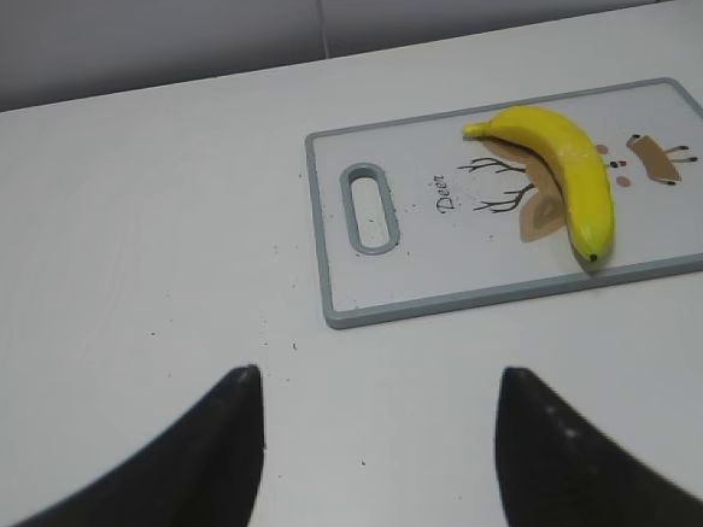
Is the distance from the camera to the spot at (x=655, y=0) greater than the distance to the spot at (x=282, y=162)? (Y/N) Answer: Y
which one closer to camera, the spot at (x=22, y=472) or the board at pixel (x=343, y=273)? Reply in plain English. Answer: The spot at (x=22, y=472), it seems.
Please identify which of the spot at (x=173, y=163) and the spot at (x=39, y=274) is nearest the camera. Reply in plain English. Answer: It's the spot at (x=39, y=274).
